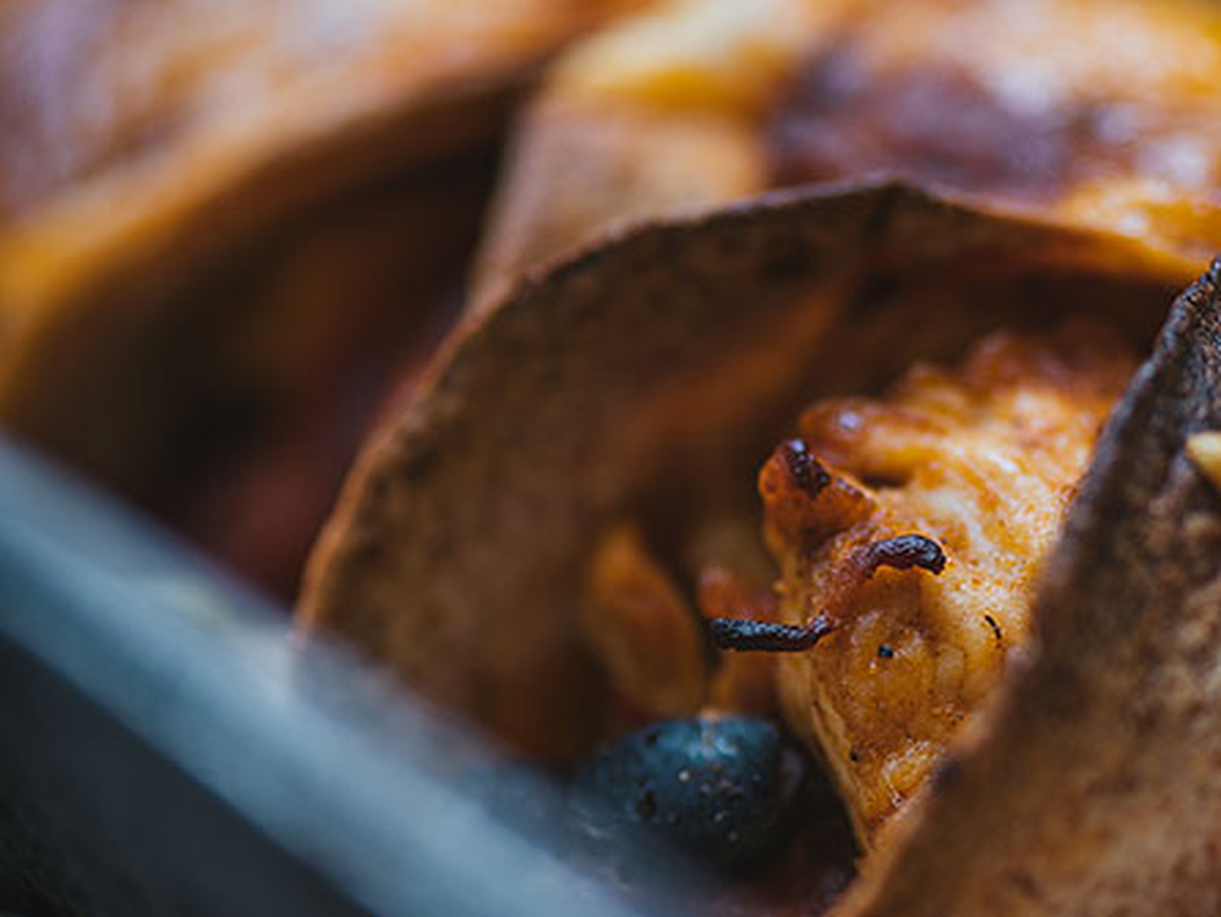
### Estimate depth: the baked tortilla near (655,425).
15 cm

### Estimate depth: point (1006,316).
15 cm

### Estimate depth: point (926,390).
15 cm

